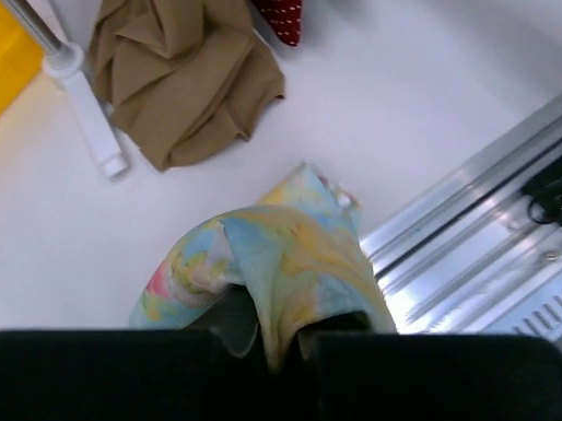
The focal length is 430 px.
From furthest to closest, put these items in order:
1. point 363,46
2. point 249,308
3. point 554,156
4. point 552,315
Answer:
1. point 363,46
2. point 554,156
3. point 552,315
4. point 249,308

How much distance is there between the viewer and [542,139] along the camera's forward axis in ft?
1.383

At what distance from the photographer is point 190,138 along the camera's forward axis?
1.534ft

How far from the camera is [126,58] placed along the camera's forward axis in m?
0.470

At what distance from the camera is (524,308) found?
374 millimetres

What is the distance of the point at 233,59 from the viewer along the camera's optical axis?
43.6 cm

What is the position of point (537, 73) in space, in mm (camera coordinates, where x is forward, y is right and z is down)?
(446, 275, -146)

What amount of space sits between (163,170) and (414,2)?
357mm

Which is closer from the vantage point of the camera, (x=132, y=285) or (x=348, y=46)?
(x=132, y=285)

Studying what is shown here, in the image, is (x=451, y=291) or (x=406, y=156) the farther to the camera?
(x=406, y=156)

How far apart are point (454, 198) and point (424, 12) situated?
0.236m

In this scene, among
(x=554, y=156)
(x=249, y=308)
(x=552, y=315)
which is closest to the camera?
(x=249, y=308)

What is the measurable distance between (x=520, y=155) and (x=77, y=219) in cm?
47.8

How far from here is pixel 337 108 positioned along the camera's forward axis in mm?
471

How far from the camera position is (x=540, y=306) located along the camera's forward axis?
1.220 ft

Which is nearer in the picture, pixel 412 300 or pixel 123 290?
pixel 412 300

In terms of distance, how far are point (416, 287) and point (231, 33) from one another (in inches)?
11.94

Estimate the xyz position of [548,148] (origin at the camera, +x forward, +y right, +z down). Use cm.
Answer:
(41.7, 26.7, -6.2)

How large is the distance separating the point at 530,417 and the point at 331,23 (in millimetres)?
541

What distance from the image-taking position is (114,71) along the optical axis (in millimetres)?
478

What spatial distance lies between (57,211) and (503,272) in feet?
1.558

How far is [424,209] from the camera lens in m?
0.418

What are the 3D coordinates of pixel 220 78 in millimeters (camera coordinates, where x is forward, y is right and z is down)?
(441, -63, -137)
